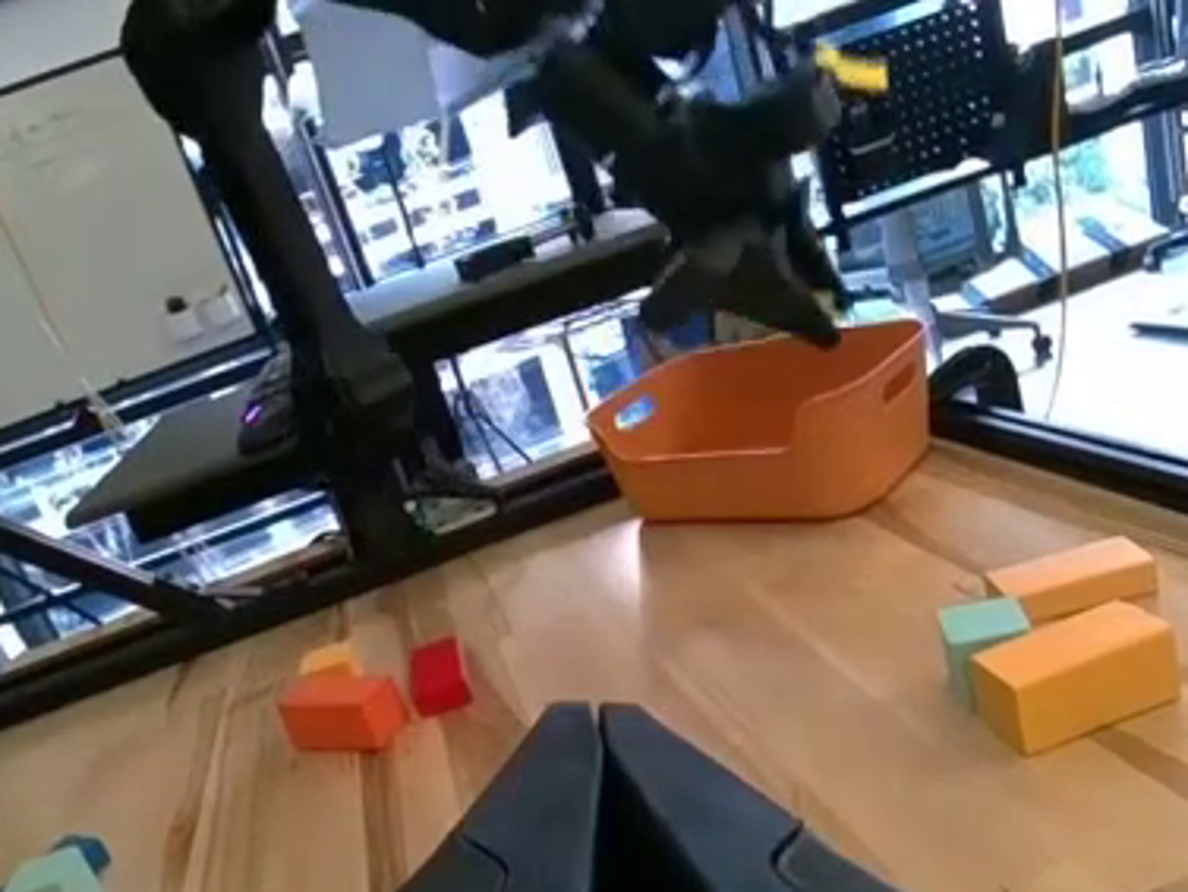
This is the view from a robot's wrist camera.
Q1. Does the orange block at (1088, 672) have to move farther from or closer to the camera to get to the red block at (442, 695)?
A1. farther

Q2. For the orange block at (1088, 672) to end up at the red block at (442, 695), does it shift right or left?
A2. left

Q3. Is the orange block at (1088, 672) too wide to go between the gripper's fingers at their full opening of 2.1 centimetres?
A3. yes

